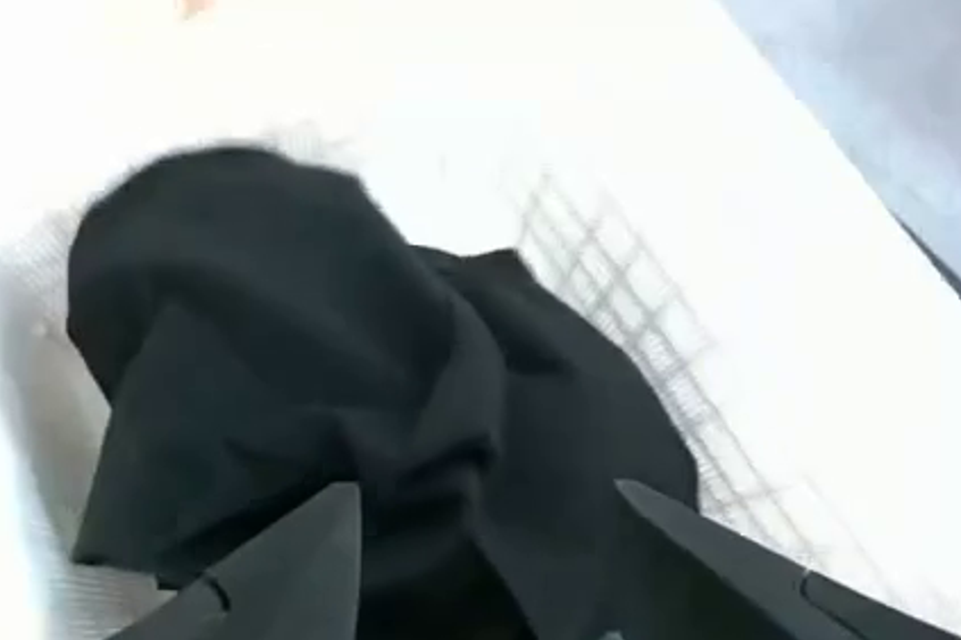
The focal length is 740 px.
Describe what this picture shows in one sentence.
A crumpled black cloth lies on a bright white surface with faint grid lines, with two dark gripper fingers reaching in from the bottom edge.
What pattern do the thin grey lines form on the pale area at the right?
a criss-cross grid
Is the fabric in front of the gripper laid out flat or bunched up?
bunched up
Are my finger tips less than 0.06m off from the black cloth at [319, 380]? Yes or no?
No
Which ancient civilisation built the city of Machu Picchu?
the Inca
